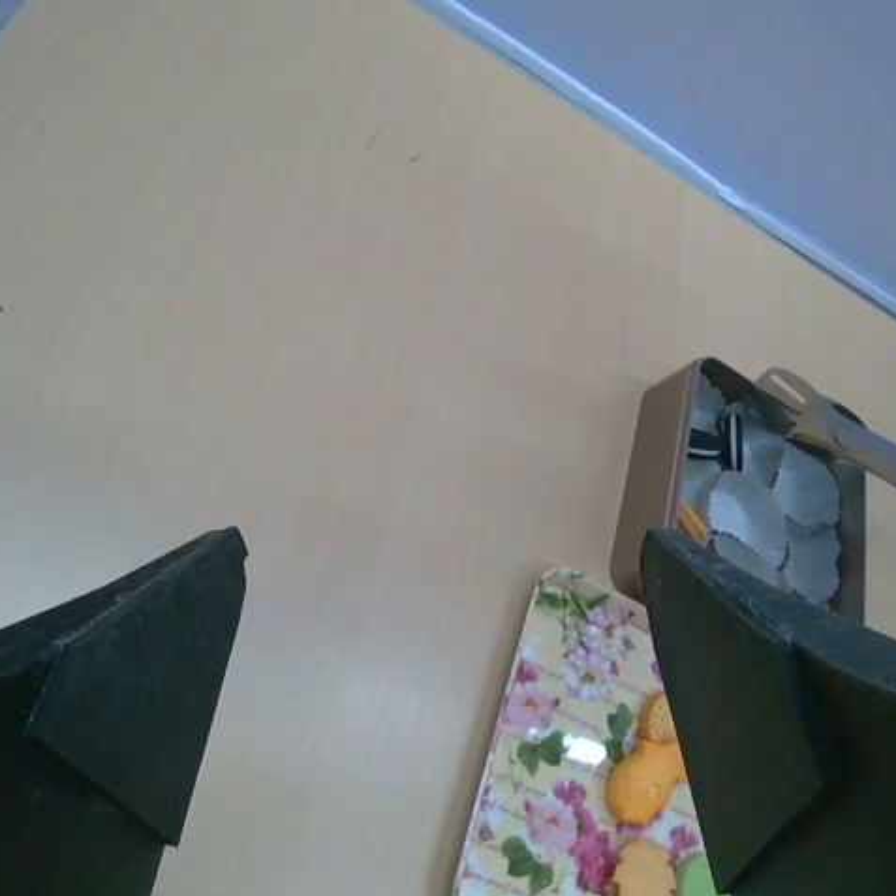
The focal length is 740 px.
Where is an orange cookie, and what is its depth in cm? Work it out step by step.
Location: (656, 731)
Edge pixels: (657, 694), (657, 741)
Apparent size = 741 - 694 = 47 px
Real size ≈ 2.8 cm
Distance from the camera = focal length × real size / apparent size = 740 × 2.8 / 47 = 44.1 cm
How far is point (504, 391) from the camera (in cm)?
50.2
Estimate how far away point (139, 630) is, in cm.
10.4
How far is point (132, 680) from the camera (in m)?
0.102
